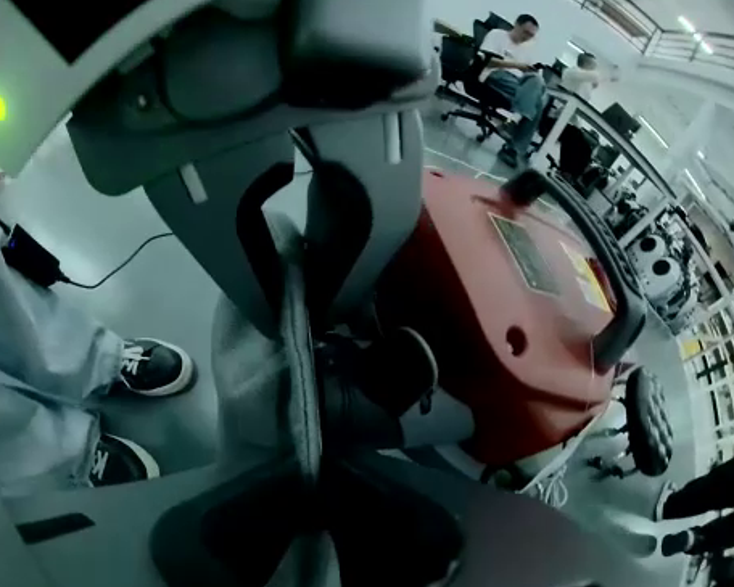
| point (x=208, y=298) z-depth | 47.4 cm |
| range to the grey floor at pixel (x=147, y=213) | 56.0 cm |
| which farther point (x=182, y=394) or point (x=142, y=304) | point (x=142, y=304) |
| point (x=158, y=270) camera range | 47.3 cm |
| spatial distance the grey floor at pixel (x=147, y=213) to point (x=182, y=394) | 60.4 cm |
